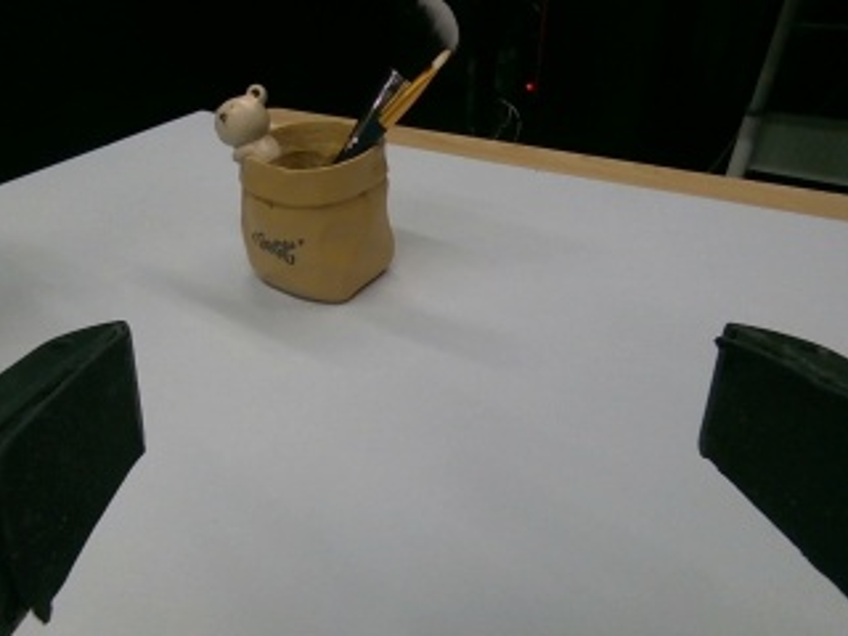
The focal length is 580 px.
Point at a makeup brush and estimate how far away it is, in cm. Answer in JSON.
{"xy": [412, 41], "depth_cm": 26.5}
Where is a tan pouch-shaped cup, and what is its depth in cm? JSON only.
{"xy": [319, 242], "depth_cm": 28.7}
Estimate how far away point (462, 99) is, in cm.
163.3
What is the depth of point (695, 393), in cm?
23.5
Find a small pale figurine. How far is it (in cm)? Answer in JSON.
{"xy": [242, 112], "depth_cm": 27.7}
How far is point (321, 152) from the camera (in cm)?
32.6
